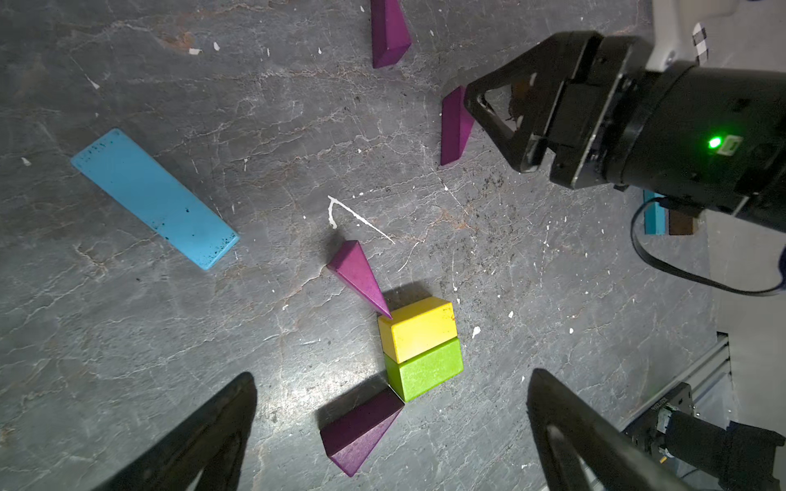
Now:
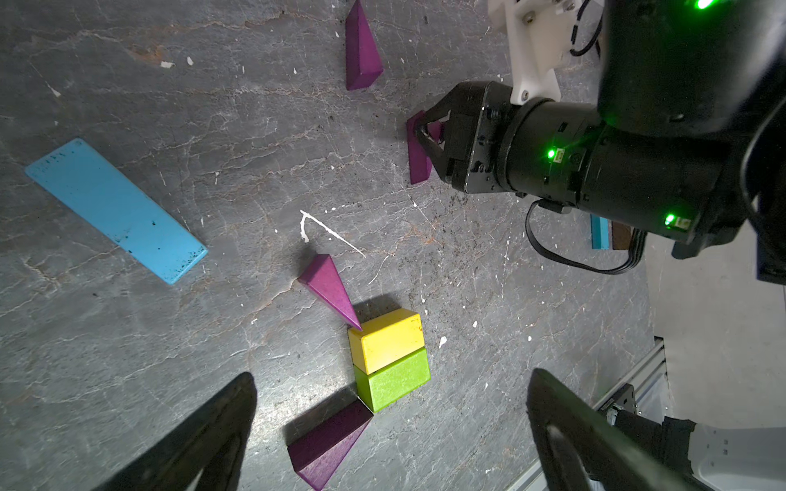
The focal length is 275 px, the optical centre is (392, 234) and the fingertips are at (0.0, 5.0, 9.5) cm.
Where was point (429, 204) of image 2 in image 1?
[461, 188]
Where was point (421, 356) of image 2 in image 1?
[453, 346]
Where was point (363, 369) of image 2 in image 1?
[394, 358]
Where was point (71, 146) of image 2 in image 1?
[110, 136]
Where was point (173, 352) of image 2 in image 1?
[210, 336]
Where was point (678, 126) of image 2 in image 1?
out of view
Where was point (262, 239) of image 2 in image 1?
[291, 225]
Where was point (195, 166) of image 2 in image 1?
[225, 153]
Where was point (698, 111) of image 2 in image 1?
out of view
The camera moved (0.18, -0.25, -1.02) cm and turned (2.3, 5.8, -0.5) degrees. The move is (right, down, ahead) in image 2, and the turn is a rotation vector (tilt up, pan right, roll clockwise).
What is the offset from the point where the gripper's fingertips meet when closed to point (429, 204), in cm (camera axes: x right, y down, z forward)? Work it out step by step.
Match in image 1: (461, 188)
Lens distortion: small
Corrected for the turn = (461, 188) rotated by (-2.3, -5.8, 0.5) degrees = (432, 201)
Parallax in x = 432 − 429 = 3 px, too small to triangulate
Depth ≈ 29.7 cm
Right of the camera ≈ 4.1 cm
Down from the camera ≈ -3.0 cm
From the fingertips = (right, down, depth) − fingertips = (4.1, -3.0, 29.7) − (0.0, 5.0, 9.5) = (4.1, -8.0, 20.2) cm
If I closed now, would that point be between the fingertips? no
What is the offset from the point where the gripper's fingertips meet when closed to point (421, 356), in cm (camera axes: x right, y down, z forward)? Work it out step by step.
Match in image 1: (453, 346)
Lens distortion: small
Corrected for the turn = (453, 346) rotated by (-2.3, -5.8, 0.5) degrees = (424, 357)
Parallax in x = 424 − 421 = 3 px, too small to triangulate
Depth ≈ 24.4 cm
Right of the camera ≈ 2.6 cm
Down from the camera ≈ 10.2 cm
From the fingertips = (right, down, depth) − fingertips = (2.6, 10.2, 24.4) − (0.0, 5.0, 9.5) = (2.6, 5.2, 14.9) cm
If I closed now, would that point be between the fingertips? no
